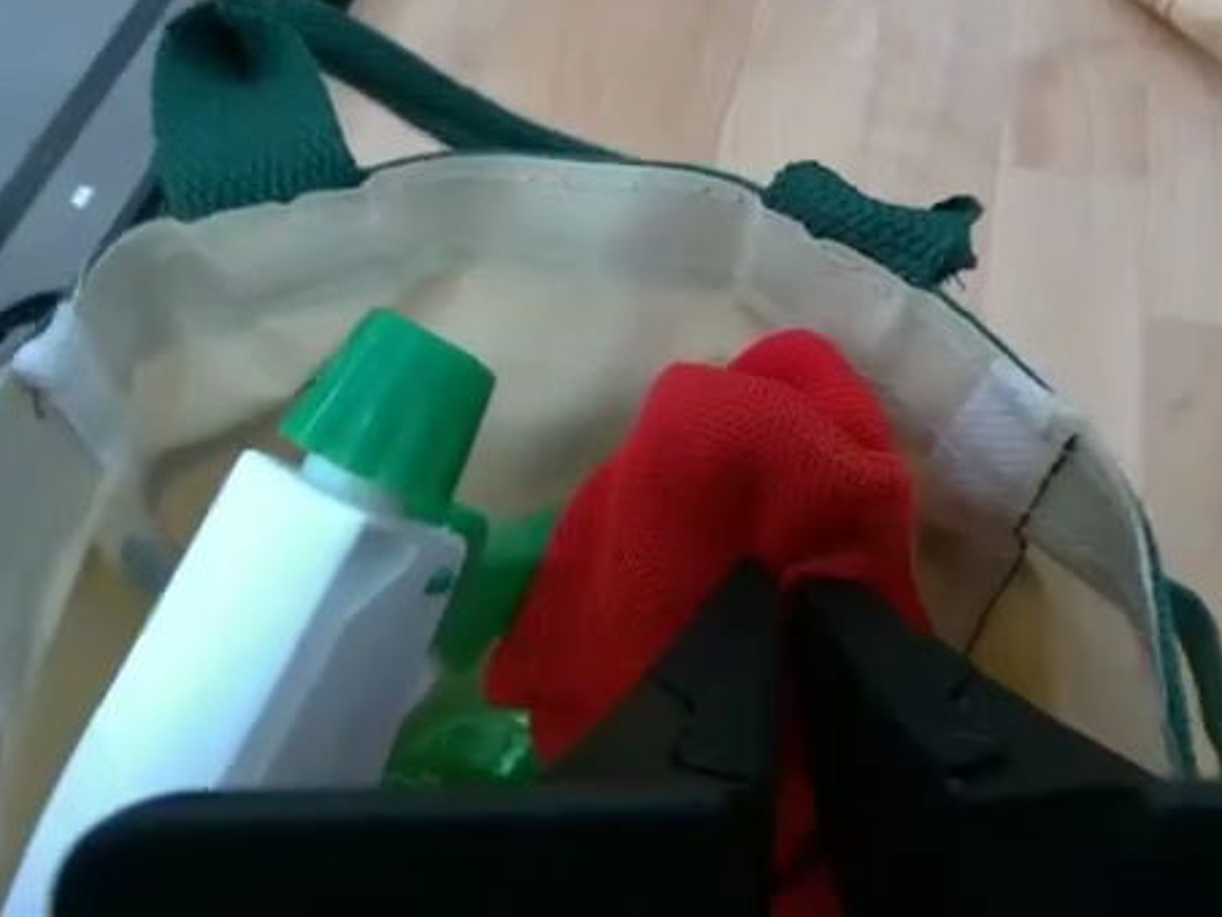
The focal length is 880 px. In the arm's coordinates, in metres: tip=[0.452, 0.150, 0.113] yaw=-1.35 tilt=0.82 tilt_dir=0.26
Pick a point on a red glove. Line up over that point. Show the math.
Red glove: pixel (725, 528)
Going straight down, the gripper lands at: (772, 592)
Error right in the image ≈ -0.006 m
Error up in the image ≈ 0.002 m
Image right, in the arm's axes = (cos(yaw), sin(yaw)) = (cos(-1.35), sin(-1.35)) = (0.219, -0.976)
Image up, in the arm's axes = (-sin(yaw), cos(yaw)) = (0.976, 0.219)
Move = error right * image right + error up * image up = -0.006 * (0.219, -0.976) + 0.002 * (0.976, 0.219) = (0.001, 0.006) m
Goal = tip + move = (0.452, 0.150) + (0.001, 0.006) = (0.453, 0.156) m
Distance to move = sqrt(0.001^2 + 0.006^2) = 0.006 m
Lined up to begin with (within 0.02 m)? 0.006 < 0.02, so yes
